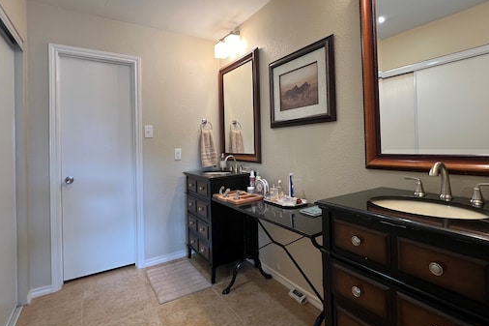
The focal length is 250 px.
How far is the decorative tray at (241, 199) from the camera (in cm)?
201.0
